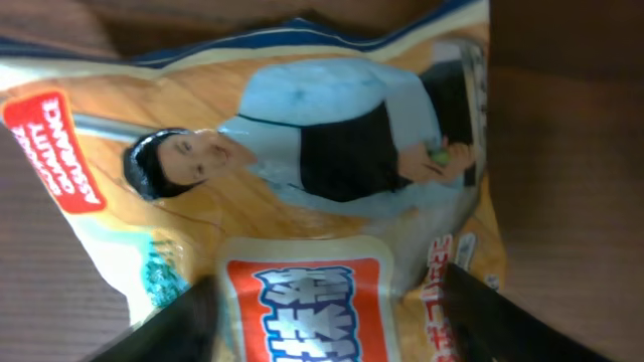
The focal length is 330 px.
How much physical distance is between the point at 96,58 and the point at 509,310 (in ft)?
0.450

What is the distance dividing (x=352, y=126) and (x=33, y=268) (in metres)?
0.130

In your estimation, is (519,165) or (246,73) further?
(519,165)

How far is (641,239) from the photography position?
0.381 ft

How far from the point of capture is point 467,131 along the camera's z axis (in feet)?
0.273

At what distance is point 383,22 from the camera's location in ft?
0.344

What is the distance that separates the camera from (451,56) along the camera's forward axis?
0.266ft

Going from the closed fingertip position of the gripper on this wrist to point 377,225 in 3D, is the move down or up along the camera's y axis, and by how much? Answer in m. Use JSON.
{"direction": "up", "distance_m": 0.024}

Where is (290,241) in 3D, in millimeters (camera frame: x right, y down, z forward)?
(-7, 15, 80)

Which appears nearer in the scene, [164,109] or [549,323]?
[164,109]

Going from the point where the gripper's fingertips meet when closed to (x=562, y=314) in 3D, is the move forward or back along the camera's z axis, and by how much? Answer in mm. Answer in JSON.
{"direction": "forward", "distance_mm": 26}

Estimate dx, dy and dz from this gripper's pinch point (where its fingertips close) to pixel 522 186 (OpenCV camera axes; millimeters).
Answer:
(71, -32, 18)

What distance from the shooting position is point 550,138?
0.111 metres

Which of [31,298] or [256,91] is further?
[31,298]

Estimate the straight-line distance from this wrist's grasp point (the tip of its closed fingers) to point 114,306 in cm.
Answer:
8.3

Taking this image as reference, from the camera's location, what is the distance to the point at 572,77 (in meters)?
0.107

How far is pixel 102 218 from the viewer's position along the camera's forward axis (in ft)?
0.268

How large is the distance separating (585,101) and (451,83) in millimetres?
63

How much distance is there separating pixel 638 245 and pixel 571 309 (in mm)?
32

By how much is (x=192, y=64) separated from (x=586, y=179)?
0.131 m

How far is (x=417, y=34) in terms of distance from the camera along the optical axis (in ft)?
0.282

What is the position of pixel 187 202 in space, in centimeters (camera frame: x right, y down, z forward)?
(-3.2, 0.6, 7.9)

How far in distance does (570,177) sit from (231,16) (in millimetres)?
127

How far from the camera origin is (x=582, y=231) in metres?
0.116

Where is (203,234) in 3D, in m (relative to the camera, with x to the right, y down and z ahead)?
(-0.029, 0.014, 0.081)
